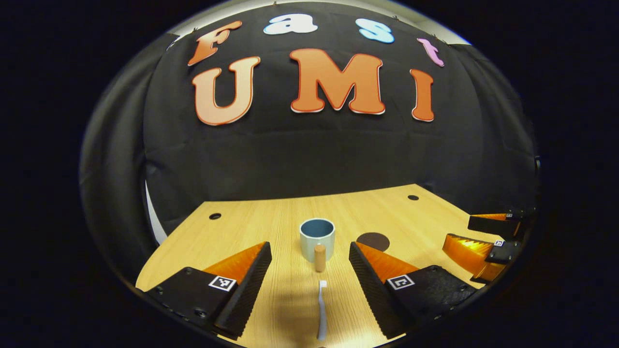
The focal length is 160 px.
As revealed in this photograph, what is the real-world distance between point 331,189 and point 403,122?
1.588 ft

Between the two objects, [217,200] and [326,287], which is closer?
[326,287]

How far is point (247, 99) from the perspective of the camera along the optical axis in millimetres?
482

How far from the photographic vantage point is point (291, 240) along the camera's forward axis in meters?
0.394

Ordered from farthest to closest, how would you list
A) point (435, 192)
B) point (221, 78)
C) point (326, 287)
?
point (435, 192) > point (221, 78) > point (326, 287)

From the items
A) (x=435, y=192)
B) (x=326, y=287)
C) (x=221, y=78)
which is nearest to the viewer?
(x=326, y=287)

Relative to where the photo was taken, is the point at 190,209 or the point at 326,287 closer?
the point at 326,287

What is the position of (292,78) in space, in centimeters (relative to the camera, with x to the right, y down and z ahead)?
(-5.7, -41.7, 46.1)

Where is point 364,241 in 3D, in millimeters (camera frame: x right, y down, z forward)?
(149, 193, 356)

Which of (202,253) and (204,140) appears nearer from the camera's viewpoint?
(202,253)

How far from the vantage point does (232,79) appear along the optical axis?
1.426 feet

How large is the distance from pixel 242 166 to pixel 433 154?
960 millimetres

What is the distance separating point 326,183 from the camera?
0.674 m

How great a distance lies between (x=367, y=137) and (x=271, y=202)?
0.505 metres

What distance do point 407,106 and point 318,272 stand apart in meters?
0.758

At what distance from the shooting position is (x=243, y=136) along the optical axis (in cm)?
54.9

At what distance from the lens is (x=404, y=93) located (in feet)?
1.563

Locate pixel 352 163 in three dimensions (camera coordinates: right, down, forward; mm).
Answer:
(188, -66, 638)

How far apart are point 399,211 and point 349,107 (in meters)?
0.476

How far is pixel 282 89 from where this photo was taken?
47.7cm

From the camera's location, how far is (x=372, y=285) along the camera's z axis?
0.076 meters

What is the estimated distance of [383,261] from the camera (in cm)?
9.9

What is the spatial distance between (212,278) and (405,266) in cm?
13.9
